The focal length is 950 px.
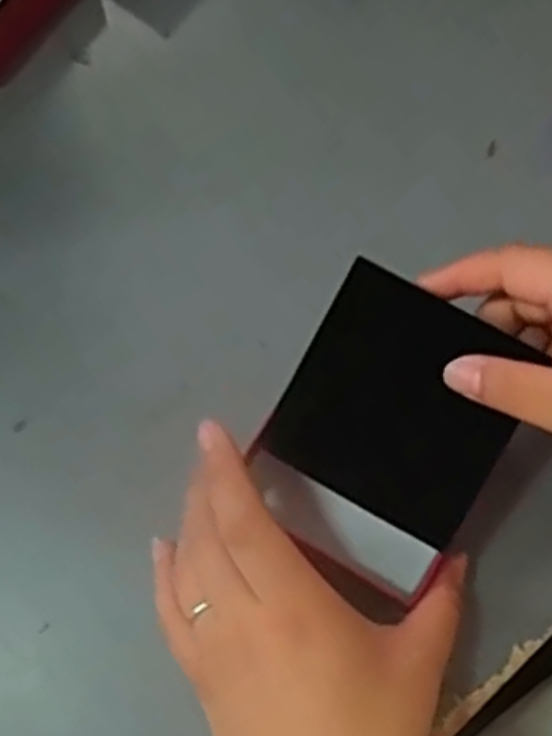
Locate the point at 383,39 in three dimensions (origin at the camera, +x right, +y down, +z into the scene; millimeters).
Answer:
(54, -162, 481)

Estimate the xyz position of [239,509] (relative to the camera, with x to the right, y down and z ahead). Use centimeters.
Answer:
(-1.3, 5.0, 32.9)

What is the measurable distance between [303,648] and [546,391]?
120 mm

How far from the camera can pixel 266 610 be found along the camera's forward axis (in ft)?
1.058

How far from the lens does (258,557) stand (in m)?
0.326

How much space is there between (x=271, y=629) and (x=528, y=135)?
27.0cm

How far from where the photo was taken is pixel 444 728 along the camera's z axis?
0.368 metres

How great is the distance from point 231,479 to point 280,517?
0.234 feet

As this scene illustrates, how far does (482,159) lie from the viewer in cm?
45.5

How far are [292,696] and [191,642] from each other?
0.187ft

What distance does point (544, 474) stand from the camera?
39.6 centimetres

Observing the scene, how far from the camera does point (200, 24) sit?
1.576ft

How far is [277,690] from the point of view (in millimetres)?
315

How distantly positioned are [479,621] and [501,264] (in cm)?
14.7

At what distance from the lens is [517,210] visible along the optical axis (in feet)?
1.467

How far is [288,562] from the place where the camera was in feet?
1.072

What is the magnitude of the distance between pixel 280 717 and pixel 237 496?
7.6 cm

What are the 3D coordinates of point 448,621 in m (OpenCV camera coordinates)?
(0.065, 0.095, 0.347)
